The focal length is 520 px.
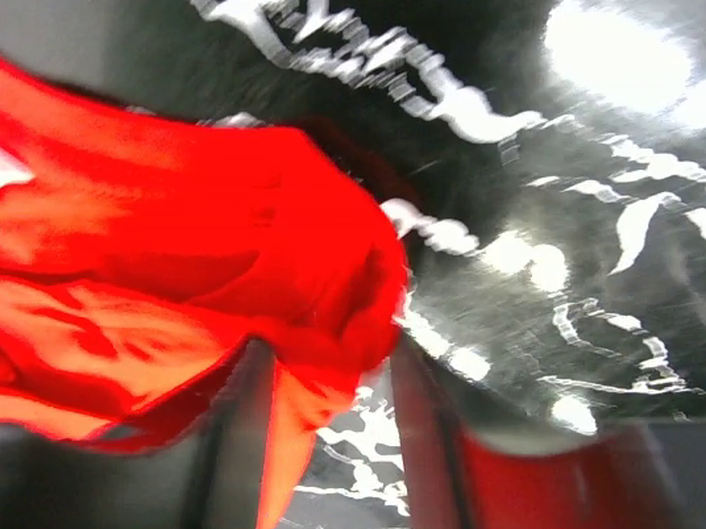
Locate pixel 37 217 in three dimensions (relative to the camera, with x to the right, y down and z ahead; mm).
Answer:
(-97, -14, 154)

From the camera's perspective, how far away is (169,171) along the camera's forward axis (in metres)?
0.143

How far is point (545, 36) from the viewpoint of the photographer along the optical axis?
0.112 metres

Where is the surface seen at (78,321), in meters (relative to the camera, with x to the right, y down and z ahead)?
(-0.093, 0.019, 0.171)

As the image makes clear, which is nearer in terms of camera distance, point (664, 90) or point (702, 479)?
point (702, 479)

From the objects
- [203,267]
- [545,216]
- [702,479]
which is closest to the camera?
[702,479]

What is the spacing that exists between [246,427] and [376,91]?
0.268 ft

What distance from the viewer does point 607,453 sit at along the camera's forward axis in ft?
0.120

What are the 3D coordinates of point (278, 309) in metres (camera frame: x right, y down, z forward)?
(-0.023, 0.014, 0.156)

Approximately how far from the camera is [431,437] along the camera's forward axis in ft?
0.270

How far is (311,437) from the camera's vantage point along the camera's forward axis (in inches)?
7.13

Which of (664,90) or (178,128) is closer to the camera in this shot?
(664,90)

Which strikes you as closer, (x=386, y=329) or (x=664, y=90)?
(x=664, y=90)

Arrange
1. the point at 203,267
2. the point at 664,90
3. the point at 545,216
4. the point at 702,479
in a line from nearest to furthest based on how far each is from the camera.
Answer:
the point at 702,479 < the point at 664,90 < the point at 545,216 < the point at 203,267

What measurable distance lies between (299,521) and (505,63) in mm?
227

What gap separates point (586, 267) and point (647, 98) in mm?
46

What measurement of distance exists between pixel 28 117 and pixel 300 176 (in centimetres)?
7.9

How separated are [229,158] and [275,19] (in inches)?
1.46

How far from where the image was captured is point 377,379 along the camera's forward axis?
182 mm

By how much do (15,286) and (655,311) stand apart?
0.647 feet

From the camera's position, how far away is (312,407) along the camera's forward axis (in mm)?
163

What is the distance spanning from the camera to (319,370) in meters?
0.150

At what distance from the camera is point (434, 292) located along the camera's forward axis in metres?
0.156
